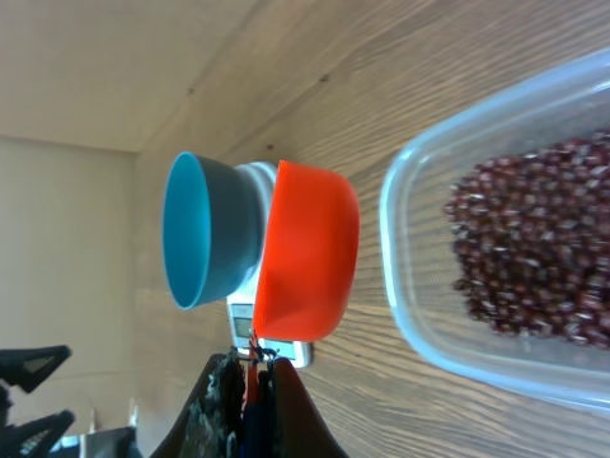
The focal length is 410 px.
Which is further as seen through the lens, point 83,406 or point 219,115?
point 83,406

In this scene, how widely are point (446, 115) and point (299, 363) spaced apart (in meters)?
0.26

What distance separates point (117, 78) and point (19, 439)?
57.3cm

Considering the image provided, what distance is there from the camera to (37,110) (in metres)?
0.80

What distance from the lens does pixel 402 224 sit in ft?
0.74

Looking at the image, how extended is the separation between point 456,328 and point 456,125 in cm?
10.9

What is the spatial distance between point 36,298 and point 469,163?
110.5 cm

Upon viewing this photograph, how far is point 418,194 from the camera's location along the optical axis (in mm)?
226

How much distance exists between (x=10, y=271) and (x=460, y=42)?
1096 millimetres

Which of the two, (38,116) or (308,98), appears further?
(38,116)

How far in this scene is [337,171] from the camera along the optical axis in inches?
14.90

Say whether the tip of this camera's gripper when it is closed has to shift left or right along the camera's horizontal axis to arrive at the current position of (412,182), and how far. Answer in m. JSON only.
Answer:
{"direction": "right", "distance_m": 0.065}

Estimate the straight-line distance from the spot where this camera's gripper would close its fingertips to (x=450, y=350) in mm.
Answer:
130

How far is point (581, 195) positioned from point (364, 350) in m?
0.21

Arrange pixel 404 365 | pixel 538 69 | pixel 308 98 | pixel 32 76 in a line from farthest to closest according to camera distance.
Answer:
pixel 32 76 → pixel 308 98 → pixel 404 365 → pixel 538 69

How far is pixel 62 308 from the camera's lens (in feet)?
3.36

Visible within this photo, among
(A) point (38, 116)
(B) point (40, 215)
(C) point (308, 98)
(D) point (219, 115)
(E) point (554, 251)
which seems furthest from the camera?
(B) point (40, 215)

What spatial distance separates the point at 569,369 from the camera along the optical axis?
15.9 centimetres

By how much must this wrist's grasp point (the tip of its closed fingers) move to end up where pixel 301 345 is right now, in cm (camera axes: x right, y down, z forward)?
(0.6, 7.7, 30.2)

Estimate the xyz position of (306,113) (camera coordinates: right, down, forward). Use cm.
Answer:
(0.1, -11.7, 42.2)

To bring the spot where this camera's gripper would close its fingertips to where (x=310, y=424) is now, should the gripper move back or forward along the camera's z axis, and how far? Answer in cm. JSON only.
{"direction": "back", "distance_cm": 3.2}

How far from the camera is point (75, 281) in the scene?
3.429 ft

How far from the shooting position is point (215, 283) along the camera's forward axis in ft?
1.25

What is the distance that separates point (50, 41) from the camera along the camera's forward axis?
571mm

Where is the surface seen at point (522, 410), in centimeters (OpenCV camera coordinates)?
(12.0, 10.0, 24.0)

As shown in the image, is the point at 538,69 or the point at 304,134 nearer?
the point at 538,69

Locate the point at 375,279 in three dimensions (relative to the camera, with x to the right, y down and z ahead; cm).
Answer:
(5.5, 4.0, 33.6)
